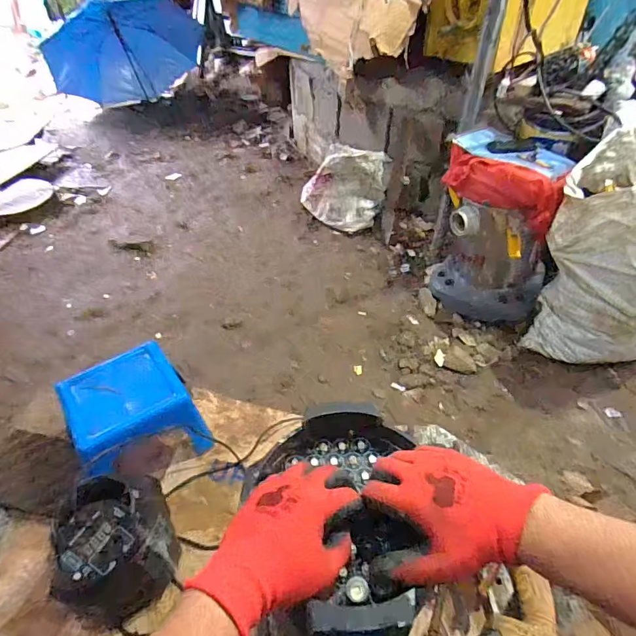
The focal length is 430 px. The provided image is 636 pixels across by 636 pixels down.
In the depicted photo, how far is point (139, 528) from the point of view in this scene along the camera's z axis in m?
0.730

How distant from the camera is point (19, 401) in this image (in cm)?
117.2

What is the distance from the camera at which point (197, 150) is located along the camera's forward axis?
7.171 ft

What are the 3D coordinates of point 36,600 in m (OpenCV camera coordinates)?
(-0.554, 0.555, 0.837)

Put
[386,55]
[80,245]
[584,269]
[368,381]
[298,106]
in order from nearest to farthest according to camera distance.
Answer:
1. [584,269]
2. [368,381]
3. [386,55]
4. [80,245]
5. [298,106]

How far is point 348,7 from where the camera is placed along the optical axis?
147.0cm

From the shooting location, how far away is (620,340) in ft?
3.767

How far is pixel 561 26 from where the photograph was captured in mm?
1424

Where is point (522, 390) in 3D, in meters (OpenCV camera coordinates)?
(0.591, 0.211, 1.232)

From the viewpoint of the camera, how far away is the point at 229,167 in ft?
6.735

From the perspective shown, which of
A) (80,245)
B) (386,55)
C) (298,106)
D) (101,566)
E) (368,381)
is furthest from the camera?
(298,106)

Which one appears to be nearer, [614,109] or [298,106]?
[614,109]

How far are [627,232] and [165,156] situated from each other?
1975mm

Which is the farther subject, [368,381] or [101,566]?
[368,381]

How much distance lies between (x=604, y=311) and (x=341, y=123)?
3.995 ft

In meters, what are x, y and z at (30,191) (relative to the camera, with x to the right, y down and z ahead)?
(-1.275, -0.561, 1.889)

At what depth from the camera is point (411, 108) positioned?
1.588 meters

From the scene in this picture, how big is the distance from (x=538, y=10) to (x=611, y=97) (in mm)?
383

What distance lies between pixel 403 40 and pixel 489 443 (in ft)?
4.294

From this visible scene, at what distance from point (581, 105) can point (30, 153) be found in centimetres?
240.4

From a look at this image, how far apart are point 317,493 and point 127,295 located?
1280 millimetres

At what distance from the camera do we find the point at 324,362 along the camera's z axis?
1310 millimetres

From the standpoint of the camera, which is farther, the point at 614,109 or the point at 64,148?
the point at 64,148
